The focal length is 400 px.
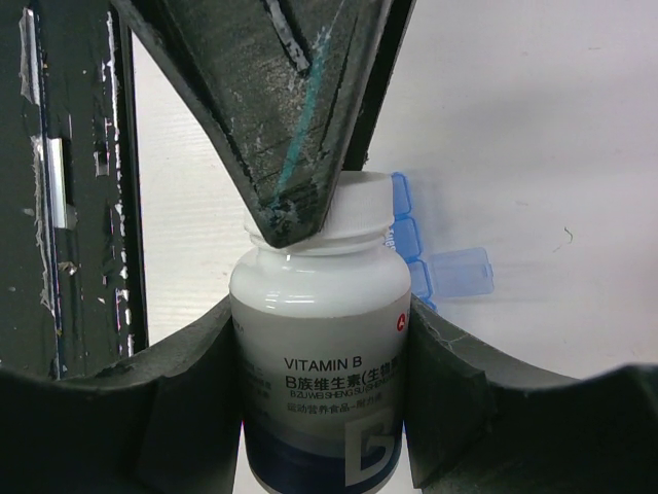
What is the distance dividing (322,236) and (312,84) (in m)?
0.032

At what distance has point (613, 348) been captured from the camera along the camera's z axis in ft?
0.871

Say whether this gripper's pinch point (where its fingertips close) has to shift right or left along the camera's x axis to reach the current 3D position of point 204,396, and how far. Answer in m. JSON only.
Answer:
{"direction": "left", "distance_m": 0.025}

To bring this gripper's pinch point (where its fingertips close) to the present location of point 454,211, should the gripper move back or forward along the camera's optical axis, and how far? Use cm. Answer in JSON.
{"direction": "forward", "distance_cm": 12.5}

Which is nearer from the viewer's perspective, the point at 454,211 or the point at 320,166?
the point at 320,166

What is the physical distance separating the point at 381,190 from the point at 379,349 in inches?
1.50

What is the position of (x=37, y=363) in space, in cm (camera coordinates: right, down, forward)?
(-22.8, 9.0, 31.0)

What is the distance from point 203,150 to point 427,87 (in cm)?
16.5

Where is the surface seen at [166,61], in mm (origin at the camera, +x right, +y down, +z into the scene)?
(-29, -34, 72)

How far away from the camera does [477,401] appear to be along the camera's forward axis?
63mm

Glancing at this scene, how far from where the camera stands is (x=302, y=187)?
0.264 ft

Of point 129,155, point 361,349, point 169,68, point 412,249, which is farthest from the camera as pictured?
point 129,155

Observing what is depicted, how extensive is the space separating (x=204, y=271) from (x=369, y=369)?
0.226m

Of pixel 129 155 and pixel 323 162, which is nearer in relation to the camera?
pixel 323 162

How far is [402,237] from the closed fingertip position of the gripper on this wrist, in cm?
12.1

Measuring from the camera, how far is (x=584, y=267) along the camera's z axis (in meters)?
0.266

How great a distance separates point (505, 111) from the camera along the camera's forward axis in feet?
0.880

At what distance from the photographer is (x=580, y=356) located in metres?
0.268

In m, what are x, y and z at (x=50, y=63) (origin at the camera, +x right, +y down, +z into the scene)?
(-0.211, -0.141, 0.302)

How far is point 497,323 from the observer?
0.274 meters

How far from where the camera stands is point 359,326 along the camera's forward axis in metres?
0.092

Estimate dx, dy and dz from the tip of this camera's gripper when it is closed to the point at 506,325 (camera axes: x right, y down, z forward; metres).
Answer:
(0.123, 0.036, 0.124)

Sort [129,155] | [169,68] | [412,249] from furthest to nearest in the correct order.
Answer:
[129,155]
[412,249]
[169,68]

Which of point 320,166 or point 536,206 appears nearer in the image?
point 320,166

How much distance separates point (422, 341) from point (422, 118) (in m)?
0.212

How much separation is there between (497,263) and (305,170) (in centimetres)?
22.9

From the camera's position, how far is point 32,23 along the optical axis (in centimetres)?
30.1
